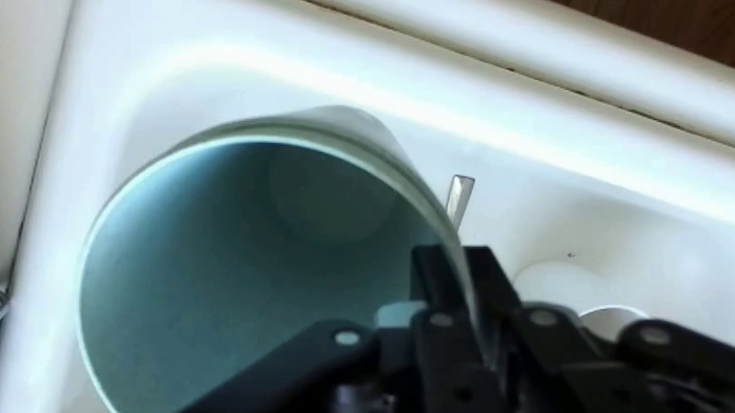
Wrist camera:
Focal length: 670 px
Query: Check whether the camera can see a sink.
Result: yes
Query: Give me the difference in range between pixel (422, 4) and pixel (636, 411), the first being farther. (in m)
Result: 0.30
